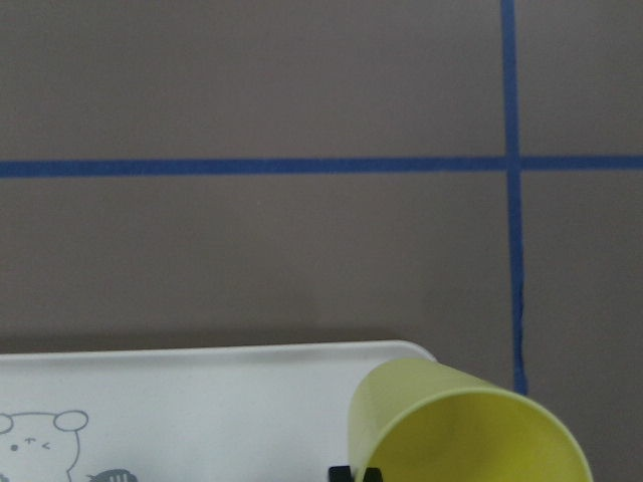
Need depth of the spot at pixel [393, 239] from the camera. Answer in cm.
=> The camera is 32.5 centimeters from the spot at pixel [393, 239].
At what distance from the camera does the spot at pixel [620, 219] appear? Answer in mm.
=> 343 millimeters from the camera.
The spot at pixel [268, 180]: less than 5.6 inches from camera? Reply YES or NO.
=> NO
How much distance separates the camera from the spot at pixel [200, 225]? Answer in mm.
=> Close to 310 millimeters.
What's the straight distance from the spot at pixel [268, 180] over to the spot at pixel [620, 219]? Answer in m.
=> Close to 0.259 meters.
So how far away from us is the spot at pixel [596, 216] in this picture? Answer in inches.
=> Depth: 13.4 inches.
